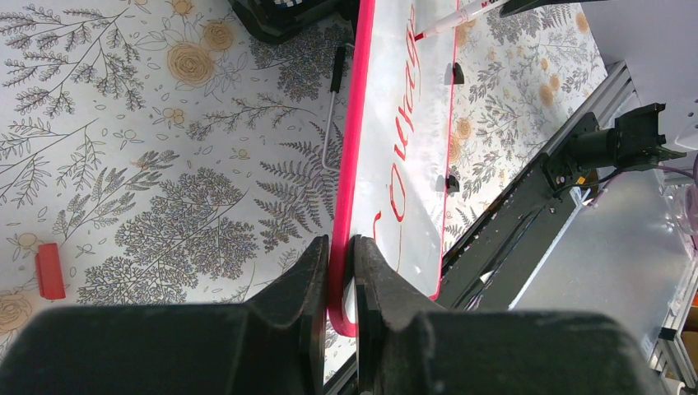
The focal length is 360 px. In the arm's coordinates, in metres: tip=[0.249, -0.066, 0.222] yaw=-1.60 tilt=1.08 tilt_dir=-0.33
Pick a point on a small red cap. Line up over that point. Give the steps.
Small red cap: pixel (49, 276)
Going straight down, the gripper lands at: (240, 245)
Error right in the picture ≈ -0.138 m
Error up in the picture ≈ -0.022 m
Picture right, in the arm's axes = (cos(yaw), sin(yaw)) = (cos(-1.60), sin(-1.60)) = (-0.029, -1.000)
Picture up, in the arm's axes = (-sin(yaw), cos(yaw)) = (1.000, -0.029)
Move = error right × picture right + error up × picture up = -0.138 × (-0.029, -1.000) + (-0.022) × (1.000, -0.029) = (-0.018, 0.139) m
Goal = tip + move = (0.249, -0.066) + (-0.018, 0.139) = (0.231, 0.073) m
Length of the move = √((-0.018)² + 0.139²) = 0.140 m
Lined up before the move (within 0.02 m)? 0.140 ≥ 0.02, so no
